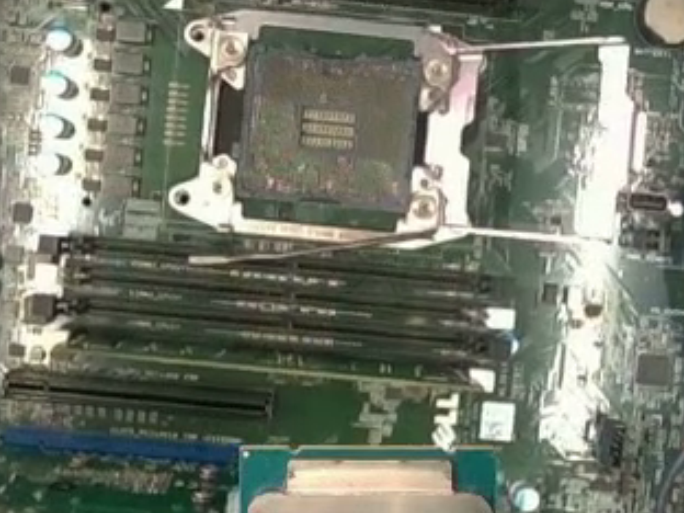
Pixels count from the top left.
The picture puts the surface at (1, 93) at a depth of 29.1 cm.
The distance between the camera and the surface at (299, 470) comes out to 14.9 cm.
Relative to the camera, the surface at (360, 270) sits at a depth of 29.9 cm.
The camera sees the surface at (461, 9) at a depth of 29.6 cm.
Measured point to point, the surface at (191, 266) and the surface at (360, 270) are 5.8 cm apart.
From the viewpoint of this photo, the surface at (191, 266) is 29.7 cm away.
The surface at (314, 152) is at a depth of 29.6 cm.
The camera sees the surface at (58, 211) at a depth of 29.5 cm.
